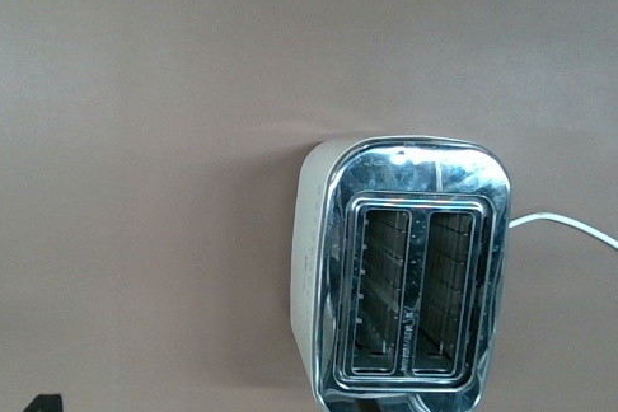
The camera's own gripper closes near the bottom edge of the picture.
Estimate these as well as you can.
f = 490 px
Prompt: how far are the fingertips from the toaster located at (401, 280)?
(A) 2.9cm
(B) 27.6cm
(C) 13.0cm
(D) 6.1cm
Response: B

